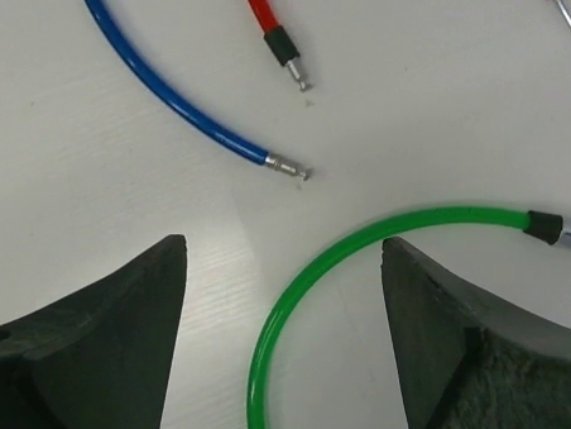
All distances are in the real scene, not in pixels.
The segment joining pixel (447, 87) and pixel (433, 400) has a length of 11.7 inches.
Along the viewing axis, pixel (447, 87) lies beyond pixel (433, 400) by 9.9 inches.
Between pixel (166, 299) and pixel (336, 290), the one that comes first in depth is pixel (166, 299).
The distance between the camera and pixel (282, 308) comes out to 13.5 inches.
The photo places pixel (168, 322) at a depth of 5.1 inches.
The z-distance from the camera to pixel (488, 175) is 13.8 inches.
